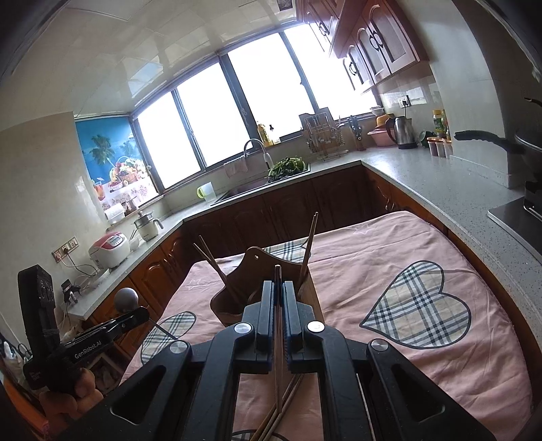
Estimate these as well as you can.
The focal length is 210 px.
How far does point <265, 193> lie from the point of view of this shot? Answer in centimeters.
140.4 cm
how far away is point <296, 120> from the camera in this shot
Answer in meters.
1.797 m
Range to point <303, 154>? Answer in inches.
68.6 in
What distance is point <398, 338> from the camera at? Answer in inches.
9.9 in
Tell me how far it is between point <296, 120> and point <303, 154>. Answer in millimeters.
401 mm
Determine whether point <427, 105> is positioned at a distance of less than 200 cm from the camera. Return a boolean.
true
